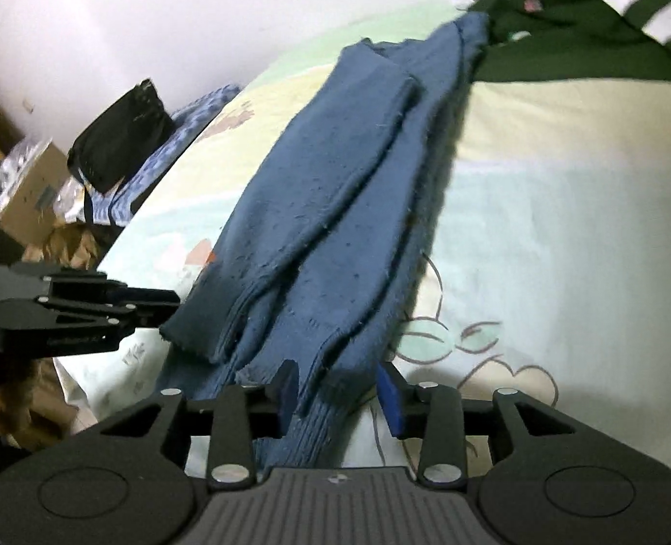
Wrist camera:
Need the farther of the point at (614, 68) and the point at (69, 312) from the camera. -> the point at (614, 68)
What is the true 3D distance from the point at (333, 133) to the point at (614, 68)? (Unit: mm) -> 301 millimeters
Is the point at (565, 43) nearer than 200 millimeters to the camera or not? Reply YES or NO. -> NO
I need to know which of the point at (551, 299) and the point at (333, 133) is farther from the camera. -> the point at (333, 133)
